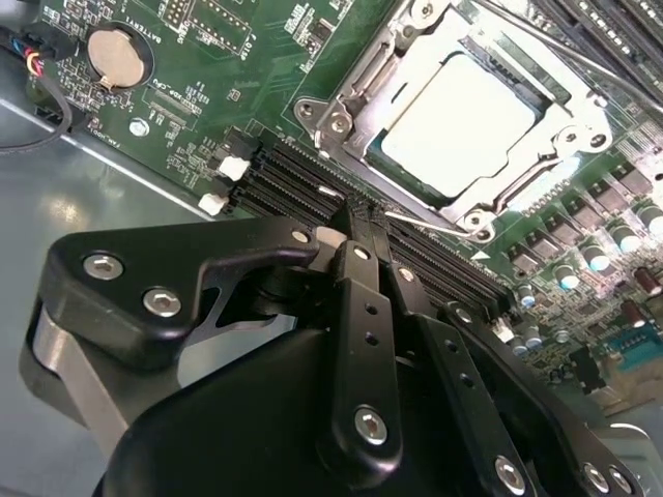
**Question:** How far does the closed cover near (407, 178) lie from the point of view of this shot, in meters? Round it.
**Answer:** Depth: 0.16 m.

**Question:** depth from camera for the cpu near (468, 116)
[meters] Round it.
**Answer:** 0.14 m, roughly.

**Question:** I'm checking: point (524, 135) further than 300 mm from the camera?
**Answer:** no

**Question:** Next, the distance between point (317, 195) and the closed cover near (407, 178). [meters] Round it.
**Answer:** My estimate is 0.04 m.

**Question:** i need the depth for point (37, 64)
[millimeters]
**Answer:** 134 mm, roughly.

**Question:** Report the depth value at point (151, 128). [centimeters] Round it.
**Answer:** Point (151, 128) sits about 17 cm away.

